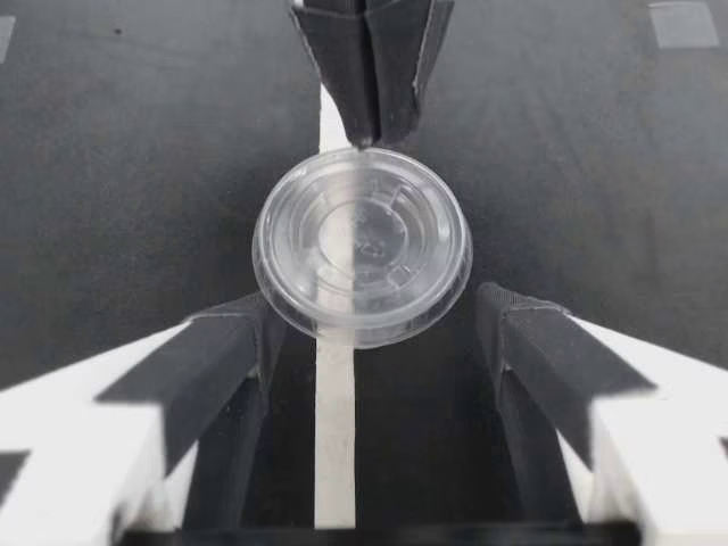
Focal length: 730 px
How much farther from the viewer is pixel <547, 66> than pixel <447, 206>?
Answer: about 2.0 inches
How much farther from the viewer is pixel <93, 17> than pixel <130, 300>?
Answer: about 1.6 inches
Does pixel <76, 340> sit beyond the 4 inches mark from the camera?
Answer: yes
